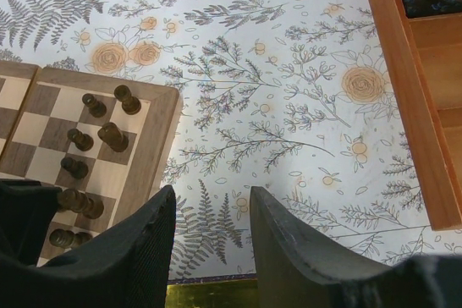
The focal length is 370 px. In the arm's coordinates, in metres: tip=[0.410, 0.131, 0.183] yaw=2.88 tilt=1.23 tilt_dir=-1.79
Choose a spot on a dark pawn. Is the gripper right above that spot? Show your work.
Dark pawn: at (75, 167)
Where the gripper would land: (239, 243)
Error right in the picture ≈ -0.134 m
Error up in the picture ≈ 0.059 m
Picture right, in the arm's axes = (cos(yaw), sin(yaw)) = (cos(2.88), sin(2.88)) = (-0.966, 0.259)
Picture up, in the arm's axes = (-sin(yaw), cos(yaw)) = (-0.259, -0.966)
Move = error right × picture right + error up × picture up = -0.134 × (-0.966, 0.259) + 0.059 × (-0.259, -0.966) = (0.114, -0.092) m
New position = tip + move = (0.410, 0.131) + (0.114, -0.092) = (0.524, 0.039) m
Length of the move = √(0.114² + (-0.092)²) = 0.146 m
Lined up (within 0.02 m)? 0.146 ≥ 0.02, so no
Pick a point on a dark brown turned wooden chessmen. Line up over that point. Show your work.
Dark brown turned wooden chessmen: at (123, 93)
Where the gripper would land: (239, 243)
Error right in the picture ≈ -0.092 m
Error up in the picture ≈ 0.119 m
Picture right, in the arm's axes = (cos(yaw), sin(yaw)) = (cos(2.88), sin(2.88)) = (-0.966, 0.259)
Picture up, in the arm's axes = (-sin(yaw), cos(yaw)) = (-0.259, -0.966)
Move = error right × picture right + error up × picture up = -0.092 × (-0.966, 0.259) + 0.119 × (-0.259, -0.966) = (0.058, -0.139) m
New position = tip + move = (0.410, 0.131) + (0.058, -0.139) = (0.468, -0.008) m
Length of the move = √(0.058² + (-0.139)²) = 0.151 m
Lined up to begin with (within 0.02 m)? 0.151 ≥ 0.02, so no
